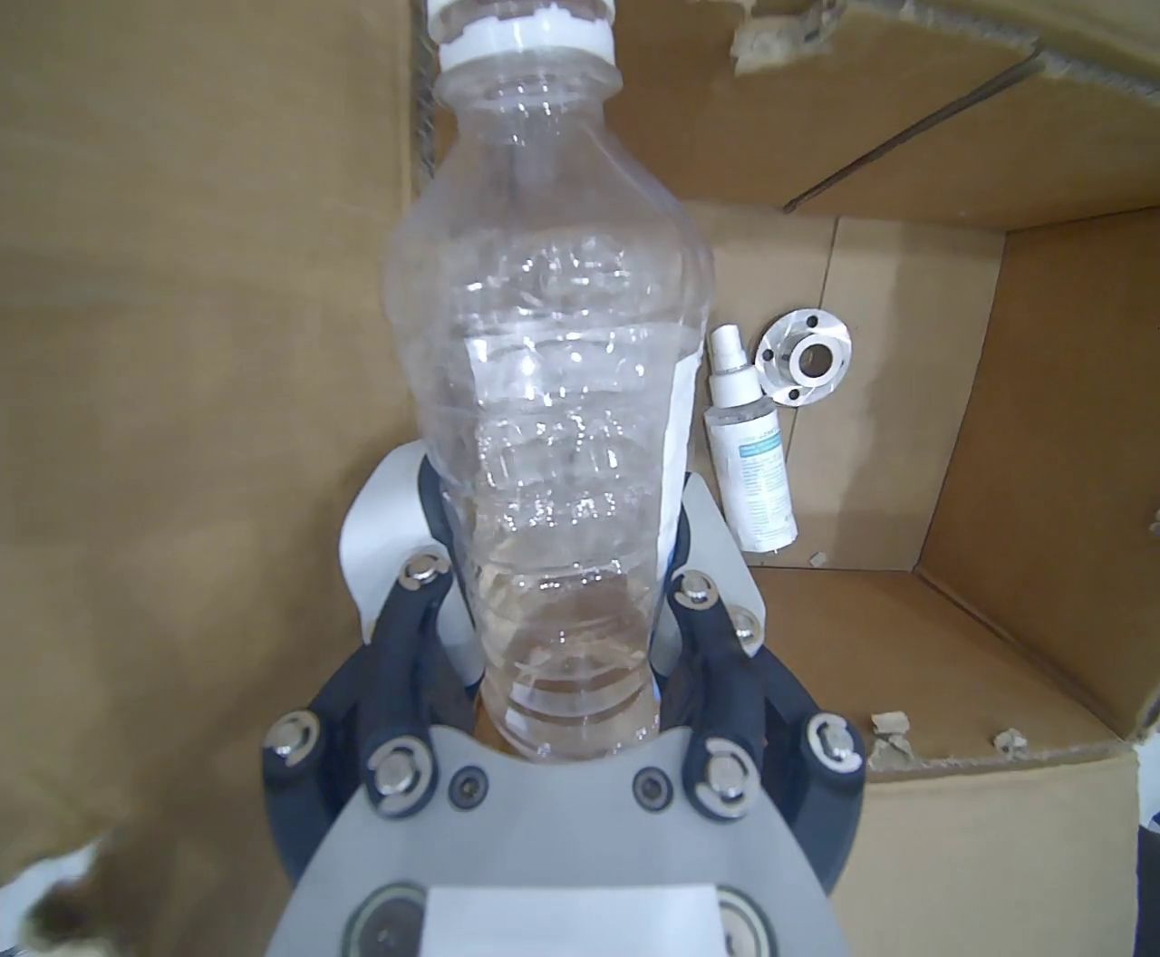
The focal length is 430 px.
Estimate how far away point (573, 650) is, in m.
0.10
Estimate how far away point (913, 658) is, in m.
0.23
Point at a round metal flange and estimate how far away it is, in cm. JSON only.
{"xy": [803, 353], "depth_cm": 26.5}
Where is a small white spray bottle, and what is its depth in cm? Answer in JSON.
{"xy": [743, 427], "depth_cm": 26.6}
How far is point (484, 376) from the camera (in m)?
0.08
